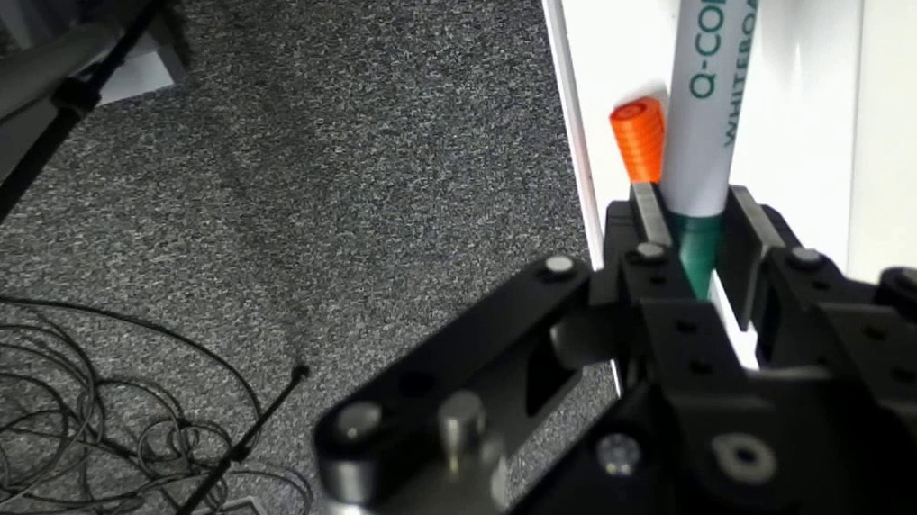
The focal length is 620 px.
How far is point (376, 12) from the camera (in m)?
0.829
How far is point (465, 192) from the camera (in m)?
0.976
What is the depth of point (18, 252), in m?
0.905
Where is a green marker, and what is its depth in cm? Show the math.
Location: (712, 57)
Edge pixels: (672, 74), (744, 83)
Size in pixels = √((744 − 672)² + (83 − 74)²) = 73 px
True size ≈ 1.7 cm
Distance = focal length × true size / size in pixels = 620 × 1.7 / 73 = 14.4 cm
